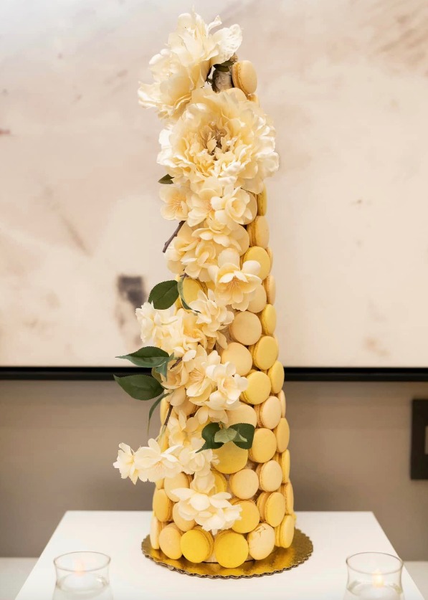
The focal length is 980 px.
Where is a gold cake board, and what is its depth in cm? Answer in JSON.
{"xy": [241, 570], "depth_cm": 134.3}
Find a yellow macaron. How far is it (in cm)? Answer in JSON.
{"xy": [230, 548], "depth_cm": 134.7}
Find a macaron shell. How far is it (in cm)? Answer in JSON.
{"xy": [261, 541], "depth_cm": 135.5}
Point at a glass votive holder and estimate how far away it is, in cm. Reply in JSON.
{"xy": [82, 573], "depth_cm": 116.9}
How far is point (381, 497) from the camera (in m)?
1.631
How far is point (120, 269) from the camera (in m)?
1.581
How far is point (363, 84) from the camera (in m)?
1.551
